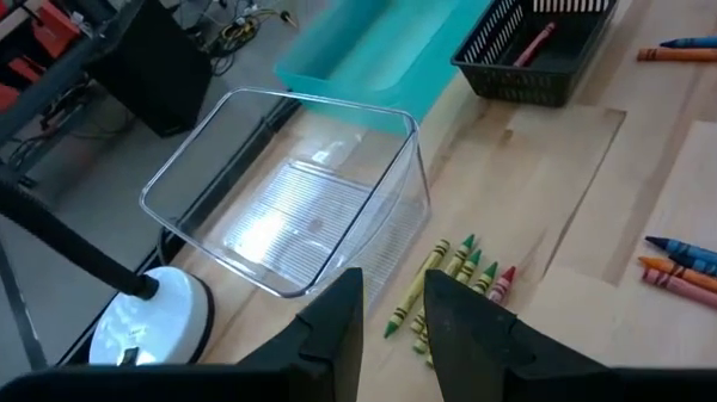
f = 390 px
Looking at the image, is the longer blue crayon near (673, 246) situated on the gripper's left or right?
Right
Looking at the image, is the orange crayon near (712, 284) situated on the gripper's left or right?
Right
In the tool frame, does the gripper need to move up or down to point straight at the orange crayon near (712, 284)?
Down
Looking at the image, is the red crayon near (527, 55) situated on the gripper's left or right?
Right
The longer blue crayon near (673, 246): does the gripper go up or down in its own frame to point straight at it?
Down
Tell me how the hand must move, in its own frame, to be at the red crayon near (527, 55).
15.9 cm to the right, then 7.8 cm up, then 32.7 cm forward
